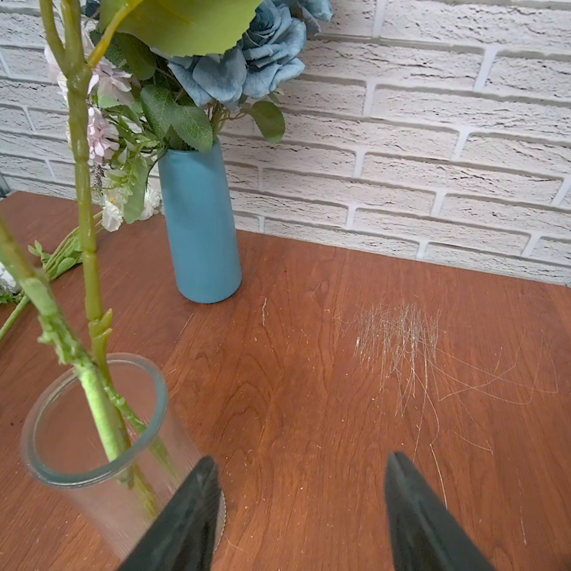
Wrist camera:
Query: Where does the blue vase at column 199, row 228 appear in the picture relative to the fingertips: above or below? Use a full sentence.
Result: The blue vase at column 199, row 228 appears above the fingertips in the picture.
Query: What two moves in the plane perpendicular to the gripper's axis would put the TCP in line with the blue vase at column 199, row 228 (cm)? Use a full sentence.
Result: Aligning the claw with the blue vase at column 199, row 228 in the gripper's own frame takes 12.2 cm to the left and 3.8 cm down.
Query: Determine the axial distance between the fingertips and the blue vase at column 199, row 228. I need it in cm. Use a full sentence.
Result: Counting only the direction the gripper points, the blue vase at column 199, row 228 is ahead of the jaw tips by 33.7 cm.
